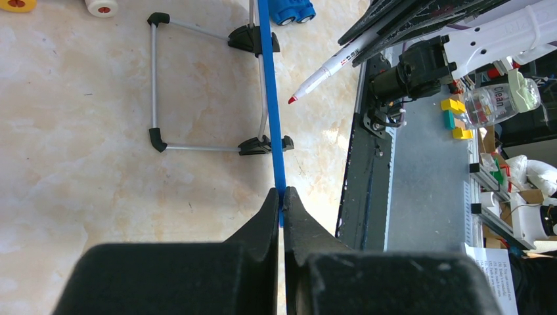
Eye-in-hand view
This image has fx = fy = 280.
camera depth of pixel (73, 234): 23.9 cm
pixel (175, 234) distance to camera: 29.0 cm
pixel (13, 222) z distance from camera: 21.8 cm
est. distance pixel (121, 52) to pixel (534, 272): 141.3 cm
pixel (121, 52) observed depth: 29.0 cm
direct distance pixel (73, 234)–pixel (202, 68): 22.0 cm
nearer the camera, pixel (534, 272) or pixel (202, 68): pixel (202, 68)
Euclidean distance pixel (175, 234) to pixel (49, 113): 15.6 cm
